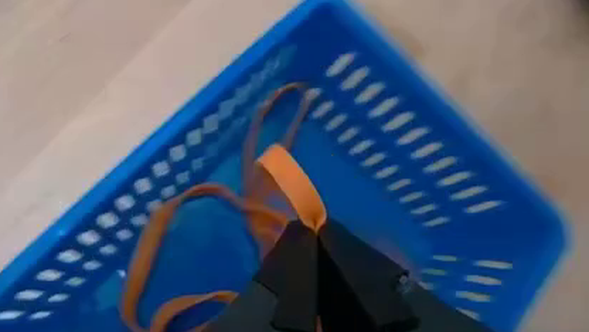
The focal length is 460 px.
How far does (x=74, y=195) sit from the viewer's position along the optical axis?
16.4cm

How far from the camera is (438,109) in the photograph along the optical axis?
14.8 centimetres

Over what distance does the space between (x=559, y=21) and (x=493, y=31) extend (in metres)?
0.043

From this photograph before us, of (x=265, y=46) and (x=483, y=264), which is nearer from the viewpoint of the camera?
(x=265, y=46)

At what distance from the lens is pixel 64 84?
0.558 feet

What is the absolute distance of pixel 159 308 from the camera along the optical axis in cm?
16.2

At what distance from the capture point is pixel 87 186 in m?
0.165

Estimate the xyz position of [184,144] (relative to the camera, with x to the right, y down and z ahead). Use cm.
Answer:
(-3.2, -0.6, 13.2)

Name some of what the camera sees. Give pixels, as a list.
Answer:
- orange rubber band (289, 183)

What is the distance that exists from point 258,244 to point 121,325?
57 millimetres

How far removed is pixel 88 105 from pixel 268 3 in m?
0.088

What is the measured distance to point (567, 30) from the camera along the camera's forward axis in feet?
0.811

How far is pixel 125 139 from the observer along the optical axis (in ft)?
0.566

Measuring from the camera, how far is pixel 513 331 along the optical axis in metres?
0.138

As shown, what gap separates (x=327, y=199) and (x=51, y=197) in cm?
10.5

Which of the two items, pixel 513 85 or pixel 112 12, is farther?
pixel 513 85

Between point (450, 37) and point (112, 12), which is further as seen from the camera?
point (450, 37)

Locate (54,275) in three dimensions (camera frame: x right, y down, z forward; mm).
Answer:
(-66, 30, 121)
